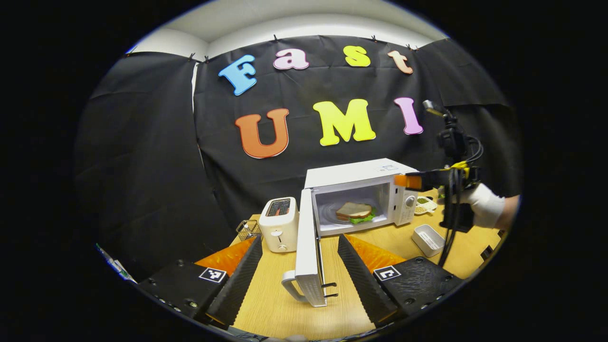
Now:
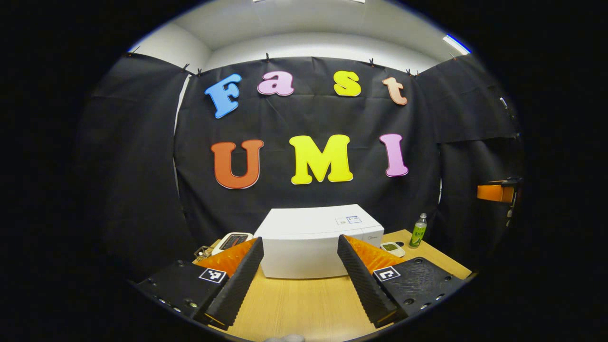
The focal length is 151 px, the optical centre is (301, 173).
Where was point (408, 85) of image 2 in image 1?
[411, 57]
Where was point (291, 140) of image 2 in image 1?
[315, 106]
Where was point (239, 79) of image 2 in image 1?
[252, 58]
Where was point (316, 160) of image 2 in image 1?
[340, 122]
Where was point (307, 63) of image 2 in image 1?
[316, 40]
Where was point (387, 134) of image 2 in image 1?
[400, 98]
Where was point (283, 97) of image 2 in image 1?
[300, 70]
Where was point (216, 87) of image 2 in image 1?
[230, 68]
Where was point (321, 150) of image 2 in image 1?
[344, 113]
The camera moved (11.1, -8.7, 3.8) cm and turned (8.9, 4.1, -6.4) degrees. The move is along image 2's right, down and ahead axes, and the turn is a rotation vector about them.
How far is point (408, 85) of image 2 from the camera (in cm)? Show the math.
Match in image 1: (411, 57)
Lens distortion: too large to triangulate
Depth by eye ≈ 72.5 cm
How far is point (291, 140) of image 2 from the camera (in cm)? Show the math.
Match in image 1: (315, 106)
Lens distortion: too large to triangulate
Depth by eye ≈ 78.4 cm
